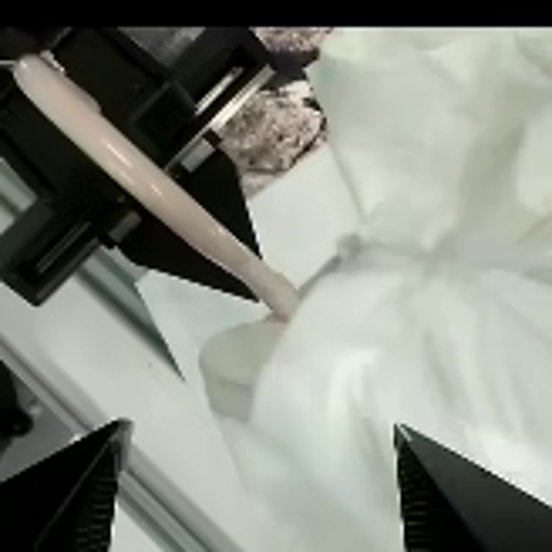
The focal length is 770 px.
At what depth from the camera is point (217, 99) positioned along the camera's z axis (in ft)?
1.008

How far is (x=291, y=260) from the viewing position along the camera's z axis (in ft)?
1.585

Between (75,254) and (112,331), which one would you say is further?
(112,331)

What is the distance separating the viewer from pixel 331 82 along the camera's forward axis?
45.7cm

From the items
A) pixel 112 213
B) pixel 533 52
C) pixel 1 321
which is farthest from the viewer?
pixel 1 321

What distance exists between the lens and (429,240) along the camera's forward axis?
42.8cm

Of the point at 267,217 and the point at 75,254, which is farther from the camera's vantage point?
the point at 267,217

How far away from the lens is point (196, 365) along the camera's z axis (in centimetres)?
51.6

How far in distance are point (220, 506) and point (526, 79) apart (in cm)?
32.6

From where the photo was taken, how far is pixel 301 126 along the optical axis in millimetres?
479

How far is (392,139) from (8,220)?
12.00 inches

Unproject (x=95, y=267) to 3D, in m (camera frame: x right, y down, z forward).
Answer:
(-0.130, -0.006, 0.555)

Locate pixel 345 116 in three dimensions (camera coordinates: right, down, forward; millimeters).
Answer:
(40, -92, 458)

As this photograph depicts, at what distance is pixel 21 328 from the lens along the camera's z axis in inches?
23.10

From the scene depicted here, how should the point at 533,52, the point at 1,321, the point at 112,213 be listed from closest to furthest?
the point at 112,213, the point at 533,52, the point at 1,321

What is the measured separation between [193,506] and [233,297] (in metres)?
0.153

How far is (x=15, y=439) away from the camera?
0.570m

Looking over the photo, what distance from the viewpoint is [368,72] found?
0.444 meters

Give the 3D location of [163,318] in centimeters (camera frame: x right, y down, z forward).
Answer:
(-7.7, 2.9, 52.5)

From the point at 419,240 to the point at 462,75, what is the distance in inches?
3.53

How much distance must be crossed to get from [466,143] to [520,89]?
0.121ft

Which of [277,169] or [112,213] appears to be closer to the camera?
[112,213]

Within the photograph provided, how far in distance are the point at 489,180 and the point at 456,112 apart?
42 millimetres
